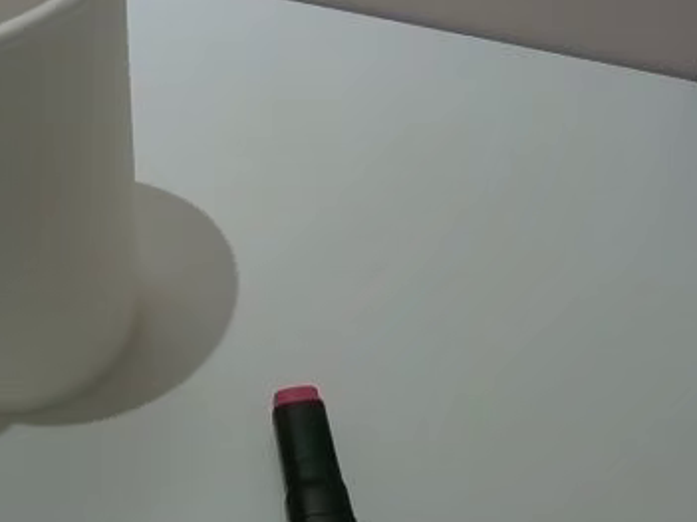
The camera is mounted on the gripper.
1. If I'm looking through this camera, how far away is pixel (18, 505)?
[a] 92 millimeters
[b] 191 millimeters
b
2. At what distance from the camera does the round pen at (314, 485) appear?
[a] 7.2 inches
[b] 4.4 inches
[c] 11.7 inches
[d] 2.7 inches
a
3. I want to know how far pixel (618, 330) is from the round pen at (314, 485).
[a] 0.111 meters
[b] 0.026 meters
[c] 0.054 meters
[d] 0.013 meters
a
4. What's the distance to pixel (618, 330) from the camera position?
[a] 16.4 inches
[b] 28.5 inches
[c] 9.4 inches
c
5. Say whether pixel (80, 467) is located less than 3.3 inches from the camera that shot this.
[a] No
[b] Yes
a
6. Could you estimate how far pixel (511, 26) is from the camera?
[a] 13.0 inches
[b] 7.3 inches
a
